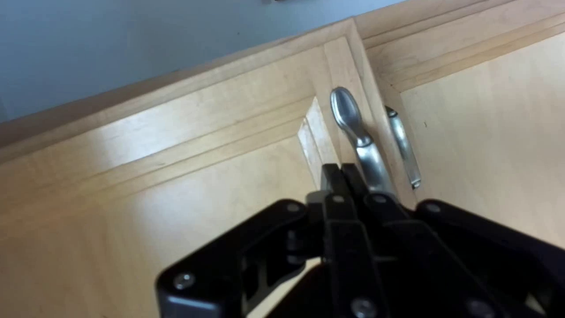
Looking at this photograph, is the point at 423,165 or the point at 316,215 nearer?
the point at 316,215

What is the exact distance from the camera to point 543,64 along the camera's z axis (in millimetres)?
344

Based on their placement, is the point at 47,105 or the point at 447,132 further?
the point at 47,105

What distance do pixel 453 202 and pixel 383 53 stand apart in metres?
0.164

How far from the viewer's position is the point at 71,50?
0.550 m

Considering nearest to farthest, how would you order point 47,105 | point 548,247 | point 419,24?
1. point 548,247
2. point 419,24
3. point 47,105

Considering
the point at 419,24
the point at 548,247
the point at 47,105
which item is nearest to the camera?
the point at 548,247

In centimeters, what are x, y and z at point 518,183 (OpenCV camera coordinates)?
(24.6, 2.5, 34.2)

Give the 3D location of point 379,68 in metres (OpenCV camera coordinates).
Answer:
(0.085, -0.082, 0.290)

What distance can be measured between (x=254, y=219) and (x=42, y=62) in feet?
1.990

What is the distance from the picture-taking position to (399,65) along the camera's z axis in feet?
0.966

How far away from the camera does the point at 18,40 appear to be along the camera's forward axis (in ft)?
1.744

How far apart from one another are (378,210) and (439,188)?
0.760ft

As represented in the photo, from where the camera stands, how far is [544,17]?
1.078ft

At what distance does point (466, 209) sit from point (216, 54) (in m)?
0.484

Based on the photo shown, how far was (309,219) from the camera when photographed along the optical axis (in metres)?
0.123

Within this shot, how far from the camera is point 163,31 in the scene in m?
0.585

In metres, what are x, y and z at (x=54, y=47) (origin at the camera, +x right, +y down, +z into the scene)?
(-0.386, -0.187, 0.543)

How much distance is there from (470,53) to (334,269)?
0.316 meters

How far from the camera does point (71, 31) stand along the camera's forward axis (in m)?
0.550

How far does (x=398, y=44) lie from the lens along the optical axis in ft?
0.963

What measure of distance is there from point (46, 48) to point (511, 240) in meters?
0.676

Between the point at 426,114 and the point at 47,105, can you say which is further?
the point at 47,105
